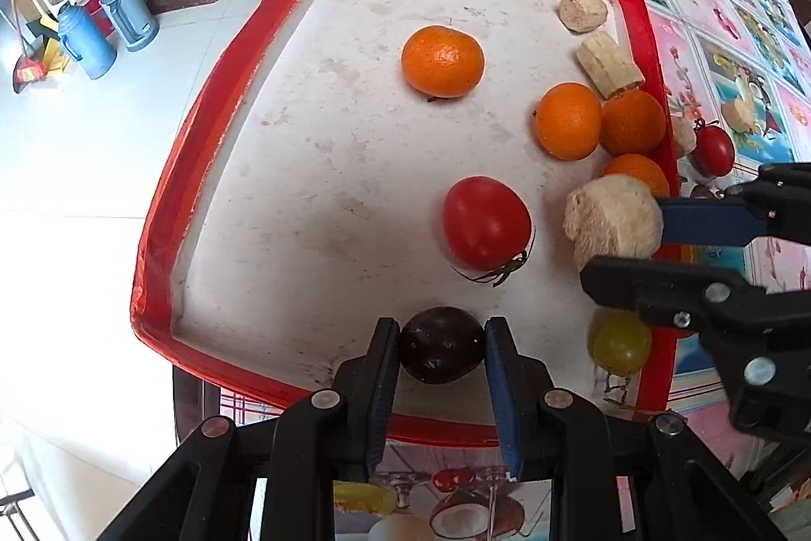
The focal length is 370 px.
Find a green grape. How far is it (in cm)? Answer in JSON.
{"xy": [619, 342], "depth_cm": 13.4}
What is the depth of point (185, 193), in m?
0.112
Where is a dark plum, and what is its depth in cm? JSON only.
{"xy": [441, 345], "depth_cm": 11.2}
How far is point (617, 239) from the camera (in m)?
0.110
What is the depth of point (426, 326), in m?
0.115
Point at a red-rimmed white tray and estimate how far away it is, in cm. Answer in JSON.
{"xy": [229, 150], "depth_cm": 13.6}
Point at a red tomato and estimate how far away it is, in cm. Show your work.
Pixel: (487, 222)
Edge pixels: (450, 188), (518, 268)
Apparent size = sqrt((518 - 450)**2 + (268 - 188)**2) = 105 px
Real size ~ 3.8 cm
Distance from the camera = focal length * real size / apparent size = 370 * 3.8 / 105 = 13.4 cm
